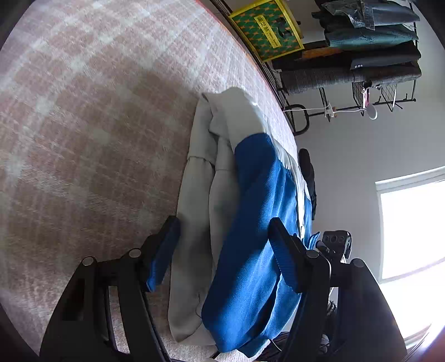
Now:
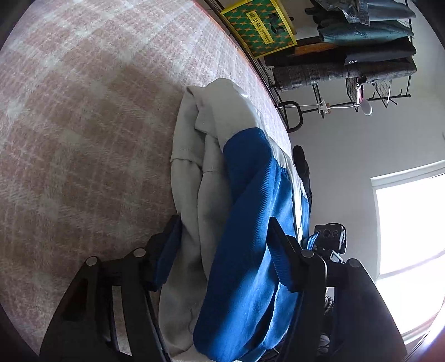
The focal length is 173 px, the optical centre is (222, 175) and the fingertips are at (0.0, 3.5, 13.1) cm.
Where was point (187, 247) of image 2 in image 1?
[198, 237]
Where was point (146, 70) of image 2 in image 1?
[165, 76]
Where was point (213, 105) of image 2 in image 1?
[226, 111]
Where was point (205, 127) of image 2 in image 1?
[219, 130]
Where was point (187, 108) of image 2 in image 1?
[202, 112]
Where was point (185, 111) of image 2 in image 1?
[201, 115]
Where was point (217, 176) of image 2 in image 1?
[228, 174]
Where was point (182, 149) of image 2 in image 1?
[198, 148]
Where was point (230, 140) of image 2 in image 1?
[240, 143]
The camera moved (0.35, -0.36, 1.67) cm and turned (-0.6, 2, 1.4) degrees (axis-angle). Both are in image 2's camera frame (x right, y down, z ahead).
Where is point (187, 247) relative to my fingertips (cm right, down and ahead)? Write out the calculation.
Same point in image 1: (198, 237)
Lens distortion: too large to triangulate
Depth by eye ≈ 11.3 cm
Right of the camera ≈ -2.5 cm
Down from the camera ≈ 5.1 cm
Offset = (right, down, depth) − fingertips = (-2.5, 5.1, 11.3) − (0.0, 3.5, 13.1) = (-2.5, 1.6, -1.8) cm
Between the fingers? maybe
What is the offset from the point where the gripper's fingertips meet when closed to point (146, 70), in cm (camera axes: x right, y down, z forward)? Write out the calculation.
Same point in image 1: (165, 76)
Lens distortion: too large to triangulate
Depth by eye ≈ 11.1 cm
Right of the camera ≈ -6.2 cm
Down from the camera ≈ -8.6 cm
Offset = (right, down, depth) − fingertips = (-6.2, -8.6, 11.1) − (0.0, 3.5, 13.1) = (-6.2, -12.1, -2.0) cm
Between the fingers? no
